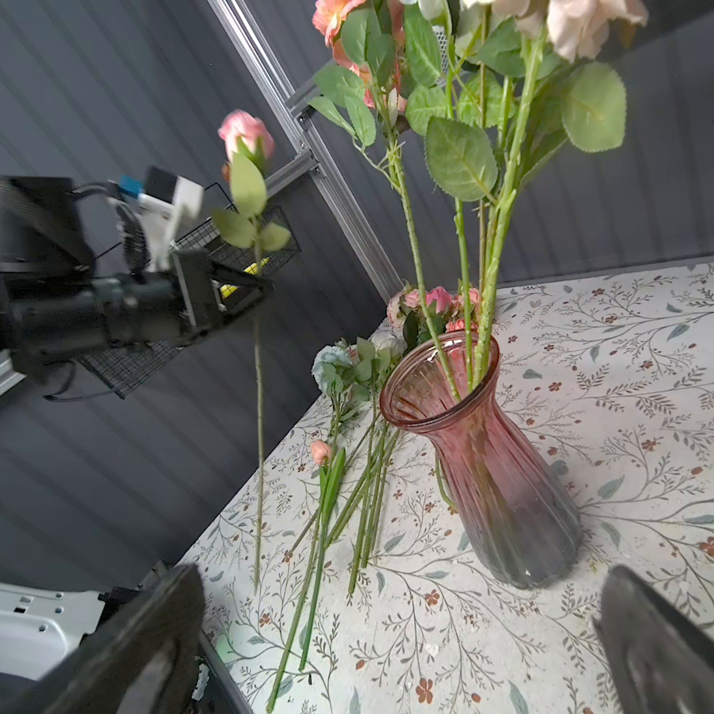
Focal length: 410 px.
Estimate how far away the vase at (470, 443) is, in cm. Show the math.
Physical size ≈ 22.0 cm
Endpoints: (423, 344), (539, 585)
Apparent size = √((539 - 423)² + (585 - 344)²) = 267 px
Distance = focal length × physical size / apparent size = 410 × 22.0 / 267 = 33.8 cm
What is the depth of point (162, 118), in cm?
72.7
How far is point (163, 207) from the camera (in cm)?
36.0
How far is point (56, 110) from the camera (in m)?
0.632
